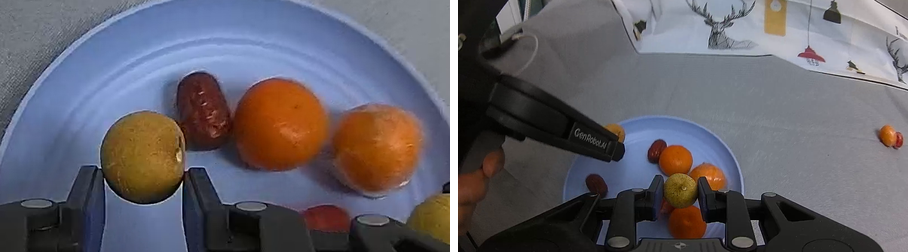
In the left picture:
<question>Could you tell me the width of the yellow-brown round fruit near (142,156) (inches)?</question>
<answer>About 0.9 in, judging by the image.</answer>
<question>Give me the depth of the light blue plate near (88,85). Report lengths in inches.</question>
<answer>It's roughly 8.7 in from the lens.</answer>
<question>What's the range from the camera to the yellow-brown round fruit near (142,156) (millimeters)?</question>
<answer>Estimated at 143 mm.</answer>
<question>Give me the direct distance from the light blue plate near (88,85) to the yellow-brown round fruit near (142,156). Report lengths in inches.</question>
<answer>~3.3 in</answer>
